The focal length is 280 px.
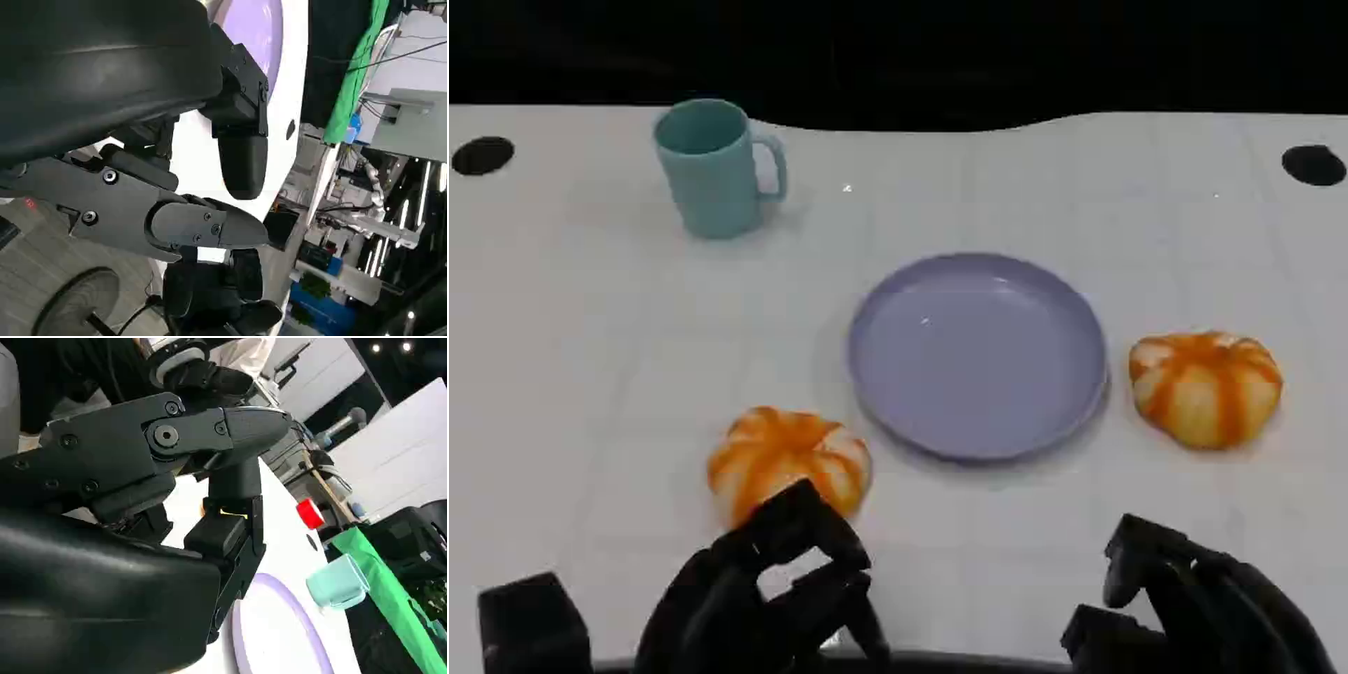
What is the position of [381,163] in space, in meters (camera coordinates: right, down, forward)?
(1.273, -0.046, 2.254)

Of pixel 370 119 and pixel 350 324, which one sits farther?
pixel 350 324

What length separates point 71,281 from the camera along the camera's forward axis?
105.2 centimetres

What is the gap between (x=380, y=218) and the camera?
212.2 cm

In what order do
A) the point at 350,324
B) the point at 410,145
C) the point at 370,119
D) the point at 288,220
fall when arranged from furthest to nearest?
the point at 350,324 → the point at 288,220 → the point at 370,119 → the point at 410,145

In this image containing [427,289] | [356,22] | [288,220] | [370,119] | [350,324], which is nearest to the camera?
[356,22]

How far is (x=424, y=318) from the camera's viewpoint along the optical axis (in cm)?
305.1

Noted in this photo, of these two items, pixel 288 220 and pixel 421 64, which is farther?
pixel 288 220

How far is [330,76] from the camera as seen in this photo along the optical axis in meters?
0.898

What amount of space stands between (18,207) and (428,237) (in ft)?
14.385

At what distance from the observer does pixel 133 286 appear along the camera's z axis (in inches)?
55.75

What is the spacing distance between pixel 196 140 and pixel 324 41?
2.275 ft

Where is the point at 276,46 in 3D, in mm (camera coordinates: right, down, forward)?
(75, -189, 419)

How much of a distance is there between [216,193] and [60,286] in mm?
918

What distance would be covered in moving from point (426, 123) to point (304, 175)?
25.67 inches

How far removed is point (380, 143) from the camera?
137.3 cm

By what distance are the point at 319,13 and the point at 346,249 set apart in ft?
14.506

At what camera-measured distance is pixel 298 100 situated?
71.4cm

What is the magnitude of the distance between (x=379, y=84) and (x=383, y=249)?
3157 mm

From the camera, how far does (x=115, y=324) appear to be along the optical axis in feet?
4.548

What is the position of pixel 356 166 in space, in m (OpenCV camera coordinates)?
(1.117, -0.024, 2.356)

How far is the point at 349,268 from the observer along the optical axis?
418.5 centimetres

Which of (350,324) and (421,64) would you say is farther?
(350,324)
